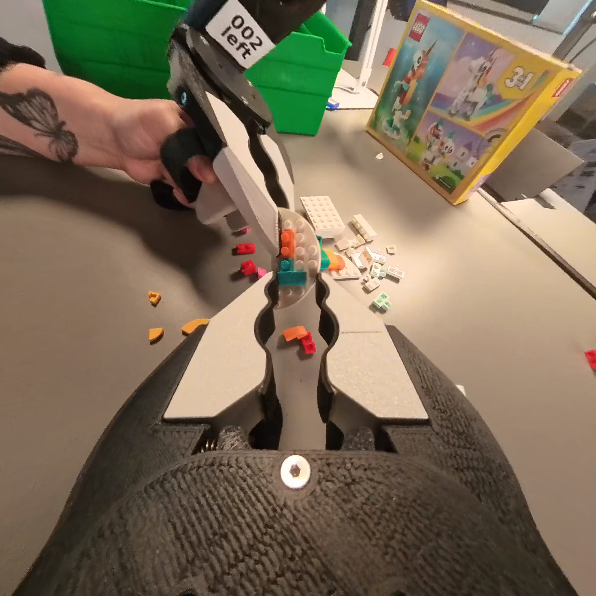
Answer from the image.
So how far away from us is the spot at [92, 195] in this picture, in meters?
0.222 m.
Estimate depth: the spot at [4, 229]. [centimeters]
18.8 cm.
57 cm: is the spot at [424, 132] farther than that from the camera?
no
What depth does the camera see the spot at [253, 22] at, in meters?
It's about 0.165 m away.
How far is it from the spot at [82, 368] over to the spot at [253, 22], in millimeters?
That's roughly 245 mm.
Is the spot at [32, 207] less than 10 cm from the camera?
no
